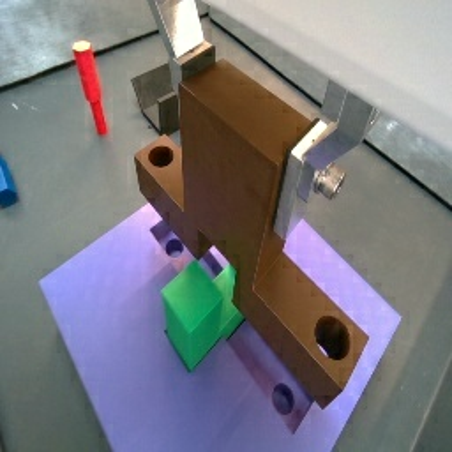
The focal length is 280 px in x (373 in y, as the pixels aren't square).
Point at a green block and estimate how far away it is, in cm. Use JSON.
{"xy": [191, 302], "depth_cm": 18.0}
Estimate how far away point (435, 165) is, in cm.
40.2
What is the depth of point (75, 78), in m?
0.489
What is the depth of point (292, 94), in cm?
51.3
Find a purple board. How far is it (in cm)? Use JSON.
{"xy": [106, 304], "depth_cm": 23.4}
